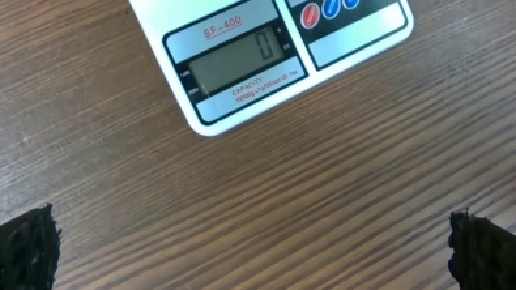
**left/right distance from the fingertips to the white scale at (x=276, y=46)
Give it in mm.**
7 mm to the right.

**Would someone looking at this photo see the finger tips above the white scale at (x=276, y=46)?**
No.

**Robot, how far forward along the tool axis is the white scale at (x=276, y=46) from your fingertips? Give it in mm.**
Around 159 mm.

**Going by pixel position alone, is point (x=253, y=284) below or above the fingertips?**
Below.

